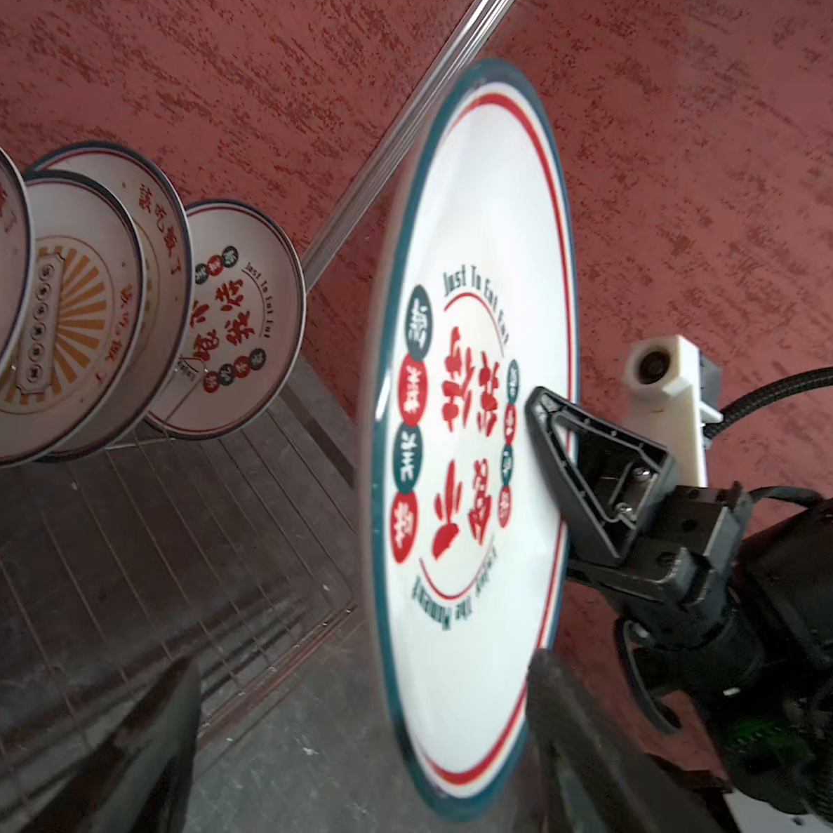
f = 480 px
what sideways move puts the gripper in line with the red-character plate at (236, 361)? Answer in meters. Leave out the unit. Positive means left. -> +0.102
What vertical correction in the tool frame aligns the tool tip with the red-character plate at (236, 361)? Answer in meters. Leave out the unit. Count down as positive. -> +0.057
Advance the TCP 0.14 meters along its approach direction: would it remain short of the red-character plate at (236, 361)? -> yes
